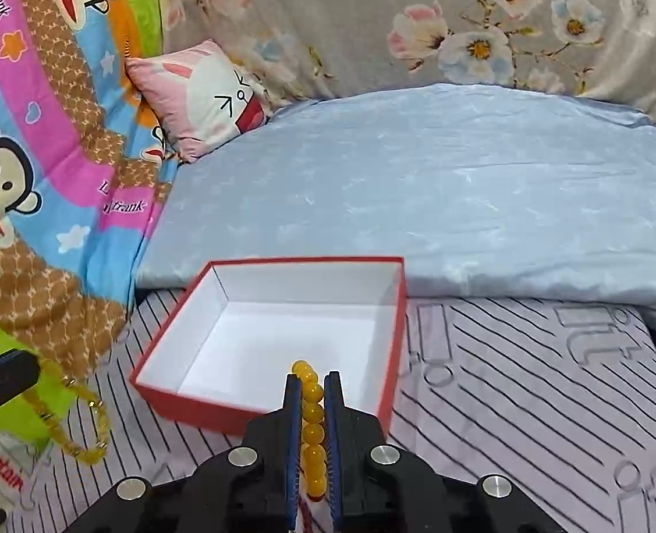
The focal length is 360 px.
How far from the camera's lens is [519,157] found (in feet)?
1.918

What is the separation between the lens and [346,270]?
14.95 inches

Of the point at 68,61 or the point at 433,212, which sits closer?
the point at 433,212

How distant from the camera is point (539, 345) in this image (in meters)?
0.306

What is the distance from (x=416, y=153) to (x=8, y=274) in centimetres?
71.0

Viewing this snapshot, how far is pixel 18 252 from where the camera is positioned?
395mm

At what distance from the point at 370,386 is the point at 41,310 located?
461 mm

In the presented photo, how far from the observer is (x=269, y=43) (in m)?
0.948

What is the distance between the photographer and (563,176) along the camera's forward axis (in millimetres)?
509

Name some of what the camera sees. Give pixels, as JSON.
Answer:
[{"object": "opaque amber round-bead bracelet", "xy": [312, 430]}]

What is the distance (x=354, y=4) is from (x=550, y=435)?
1054 mm

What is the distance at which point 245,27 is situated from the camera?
919 millimetres

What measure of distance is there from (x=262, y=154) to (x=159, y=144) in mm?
256

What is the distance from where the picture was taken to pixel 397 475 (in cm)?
6.8

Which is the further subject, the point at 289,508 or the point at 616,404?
the point at 616,404

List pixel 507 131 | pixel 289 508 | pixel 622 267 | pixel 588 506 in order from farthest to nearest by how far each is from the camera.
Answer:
1. pixel 507 131
2. pixel 622 267
3. pixel 588 506
4. pixel 289 508

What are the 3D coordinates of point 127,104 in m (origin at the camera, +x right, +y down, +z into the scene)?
(-0.506, -0.431, 0.760)

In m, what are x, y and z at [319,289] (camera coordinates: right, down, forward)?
(-0.010, 0.026, 0.404)
